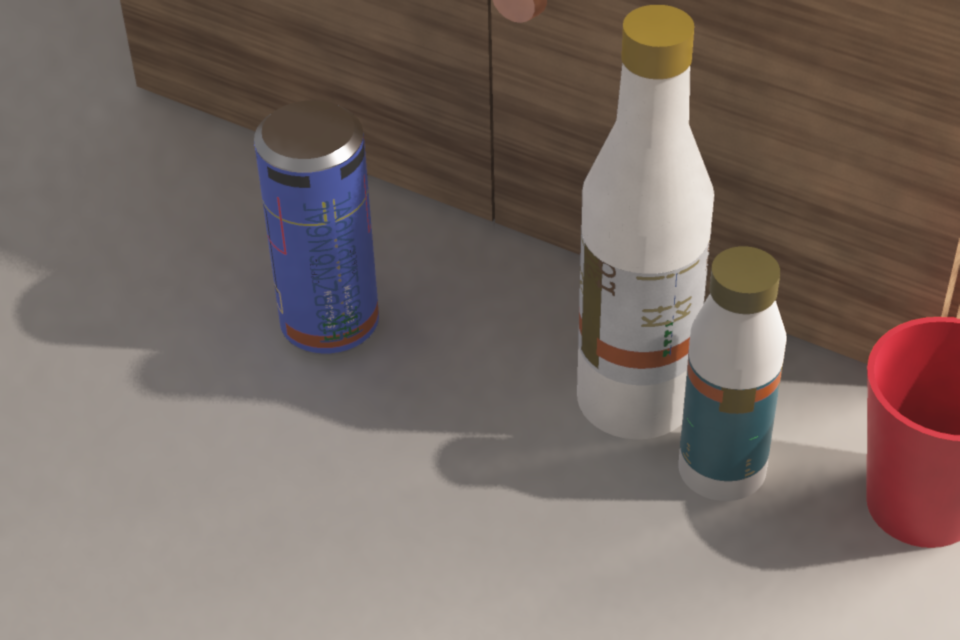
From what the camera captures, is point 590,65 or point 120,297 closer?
point 590,65

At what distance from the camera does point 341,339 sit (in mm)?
924

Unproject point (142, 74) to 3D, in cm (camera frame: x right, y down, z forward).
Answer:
(-20.7, -15.1, 108.7)

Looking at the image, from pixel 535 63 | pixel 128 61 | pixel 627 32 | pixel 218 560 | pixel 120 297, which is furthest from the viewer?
pixel 128 61

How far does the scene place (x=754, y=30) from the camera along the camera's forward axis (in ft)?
2.692

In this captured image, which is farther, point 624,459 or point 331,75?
point 331,75

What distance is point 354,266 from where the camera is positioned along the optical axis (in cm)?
89.5

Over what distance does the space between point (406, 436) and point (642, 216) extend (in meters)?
0.185

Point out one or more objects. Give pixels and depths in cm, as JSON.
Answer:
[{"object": "can", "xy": [318, 225], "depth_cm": 86.6}]

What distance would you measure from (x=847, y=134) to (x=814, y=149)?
21mm

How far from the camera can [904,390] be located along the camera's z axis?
841 millimetres

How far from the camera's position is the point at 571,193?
0.954m

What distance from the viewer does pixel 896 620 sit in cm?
81.0

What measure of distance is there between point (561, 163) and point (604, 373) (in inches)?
5.35

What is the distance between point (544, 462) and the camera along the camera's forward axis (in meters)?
0.881

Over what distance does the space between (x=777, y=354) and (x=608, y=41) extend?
0.601 feet

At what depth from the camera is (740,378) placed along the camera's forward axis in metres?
0.799

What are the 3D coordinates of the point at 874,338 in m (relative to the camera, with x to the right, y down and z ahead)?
(0.201, 0.009, 0.905)
